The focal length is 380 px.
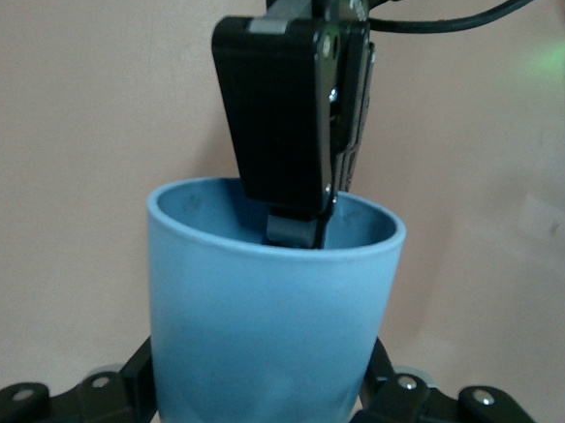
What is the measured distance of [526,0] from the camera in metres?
0.213

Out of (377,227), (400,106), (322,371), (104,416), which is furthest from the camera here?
(400,106)

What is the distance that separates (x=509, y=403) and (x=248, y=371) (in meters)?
0.073

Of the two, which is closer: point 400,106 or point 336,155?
point 336,155

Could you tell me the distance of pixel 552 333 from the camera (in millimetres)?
585

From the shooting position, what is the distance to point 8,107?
405mm

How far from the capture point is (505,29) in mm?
557

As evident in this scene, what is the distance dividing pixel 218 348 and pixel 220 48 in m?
0.095

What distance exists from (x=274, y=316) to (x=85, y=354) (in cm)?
41.0

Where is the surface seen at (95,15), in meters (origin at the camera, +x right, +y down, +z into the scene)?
(-0.212, -0.222, 0.425)

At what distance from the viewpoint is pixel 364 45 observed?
15.1 cm

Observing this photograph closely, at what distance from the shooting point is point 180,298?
111 millimetres

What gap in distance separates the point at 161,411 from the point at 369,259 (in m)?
0.091

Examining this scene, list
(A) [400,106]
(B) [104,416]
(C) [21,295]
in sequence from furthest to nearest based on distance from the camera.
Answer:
(A) [400,106] > (C) [21,295] > (B) [104,416]

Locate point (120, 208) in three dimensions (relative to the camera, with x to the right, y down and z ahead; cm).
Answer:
(-18.6, -0.3, 43.4)

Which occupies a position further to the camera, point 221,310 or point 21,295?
point 21,295

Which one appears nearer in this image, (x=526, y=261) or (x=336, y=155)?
(x=336, y=155)

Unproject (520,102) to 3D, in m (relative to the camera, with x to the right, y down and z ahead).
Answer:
(0.366, -0.168, 0.566)

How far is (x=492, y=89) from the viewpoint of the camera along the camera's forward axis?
21.78 inches

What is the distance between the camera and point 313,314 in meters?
0.108

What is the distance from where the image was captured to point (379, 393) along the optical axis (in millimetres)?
106

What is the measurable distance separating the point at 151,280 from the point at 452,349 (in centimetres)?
54.0

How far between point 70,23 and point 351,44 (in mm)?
404
